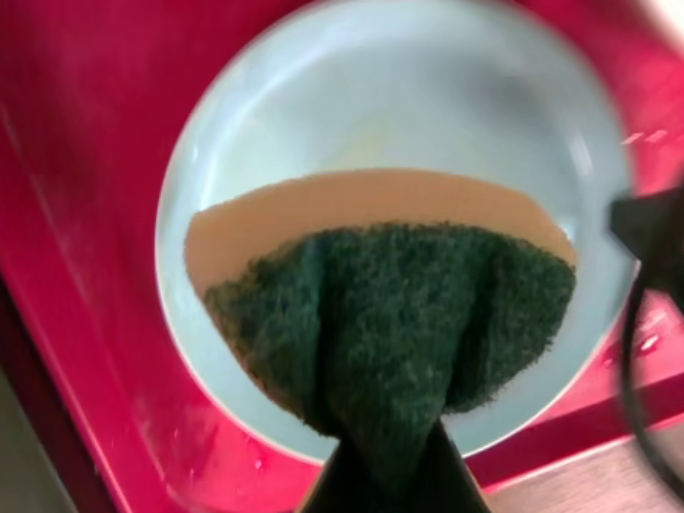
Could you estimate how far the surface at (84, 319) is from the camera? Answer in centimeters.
Around 19.7 centimeters.
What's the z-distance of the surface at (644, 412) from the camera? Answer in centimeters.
That's 23.7 centimeters.
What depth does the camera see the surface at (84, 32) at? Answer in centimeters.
The depth is 17.5 centimeters.
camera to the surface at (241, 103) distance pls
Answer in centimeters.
I'd say 18.3 centimeters.
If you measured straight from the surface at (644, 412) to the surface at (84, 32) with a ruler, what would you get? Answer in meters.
Approximately 0.292 meters.
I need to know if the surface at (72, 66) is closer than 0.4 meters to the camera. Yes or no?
yes
